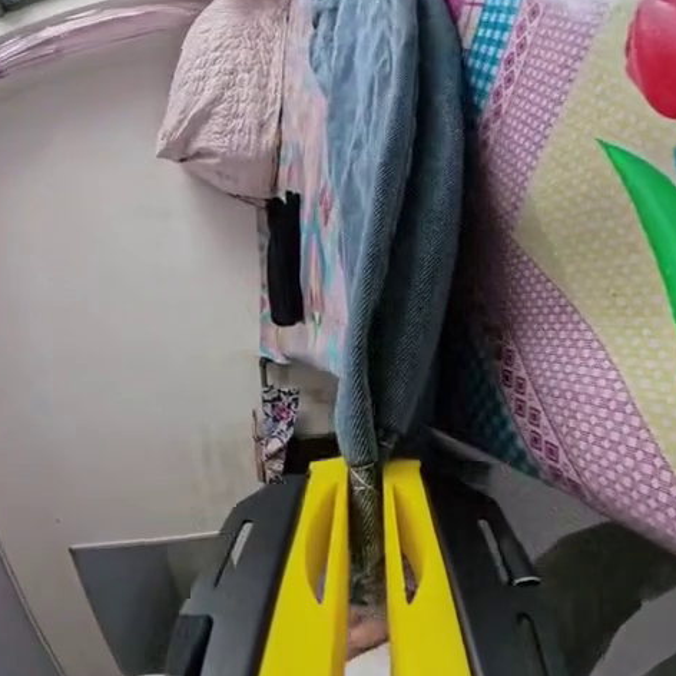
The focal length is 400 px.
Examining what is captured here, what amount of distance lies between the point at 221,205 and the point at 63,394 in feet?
4.68

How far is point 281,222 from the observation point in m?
1.08

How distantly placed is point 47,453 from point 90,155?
1787 millimetres

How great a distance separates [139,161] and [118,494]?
200.4 centimetres

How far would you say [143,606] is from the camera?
2.22 meters

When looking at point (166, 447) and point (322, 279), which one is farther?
point (166, 447)

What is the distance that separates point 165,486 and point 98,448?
48.6cm

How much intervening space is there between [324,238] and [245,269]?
1.81m

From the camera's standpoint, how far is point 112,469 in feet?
7.32

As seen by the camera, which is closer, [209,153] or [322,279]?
[322,279]

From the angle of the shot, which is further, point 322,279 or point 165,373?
point 165,373

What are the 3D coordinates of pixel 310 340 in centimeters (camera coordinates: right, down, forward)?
(-6.9, 0.3, 101.0)

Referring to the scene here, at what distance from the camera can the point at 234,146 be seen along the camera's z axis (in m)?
1.87

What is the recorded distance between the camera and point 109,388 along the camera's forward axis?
7.319ft

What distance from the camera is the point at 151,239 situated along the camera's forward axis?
2278mm

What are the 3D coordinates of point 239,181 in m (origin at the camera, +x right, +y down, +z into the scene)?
(-0.504, -0.832, 2.093)

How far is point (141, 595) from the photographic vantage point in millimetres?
2219

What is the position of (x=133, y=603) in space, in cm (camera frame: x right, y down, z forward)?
(-149.2, 169.9, 219.7)

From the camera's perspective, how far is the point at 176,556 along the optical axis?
229.3cm

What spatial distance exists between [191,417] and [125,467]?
1.748ft

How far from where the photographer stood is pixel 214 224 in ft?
7.76
